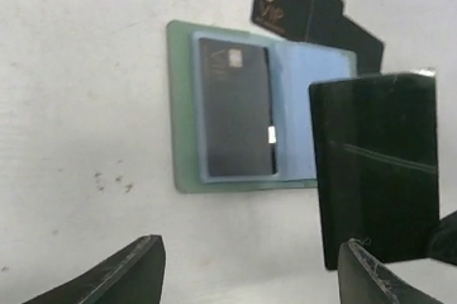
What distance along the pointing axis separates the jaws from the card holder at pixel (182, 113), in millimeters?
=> around 143 mm
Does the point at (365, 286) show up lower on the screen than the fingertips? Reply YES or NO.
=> YES
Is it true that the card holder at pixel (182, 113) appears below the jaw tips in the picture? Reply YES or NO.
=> NO
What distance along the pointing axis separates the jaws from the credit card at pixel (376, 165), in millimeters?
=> around 60 mm
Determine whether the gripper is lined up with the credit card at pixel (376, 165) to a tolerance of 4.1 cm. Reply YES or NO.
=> NO
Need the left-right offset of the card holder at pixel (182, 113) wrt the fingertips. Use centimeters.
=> left: 4.7 cm
